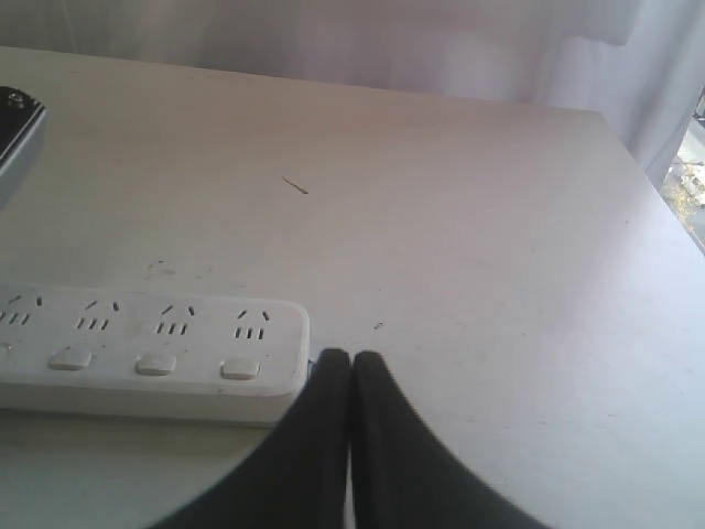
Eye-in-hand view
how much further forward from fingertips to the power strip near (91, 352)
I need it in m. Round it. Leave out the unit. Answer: 0.13
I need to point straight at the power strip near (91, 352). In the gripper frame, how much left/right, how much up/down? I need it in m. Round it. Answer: left by 0.13, down by 0.07
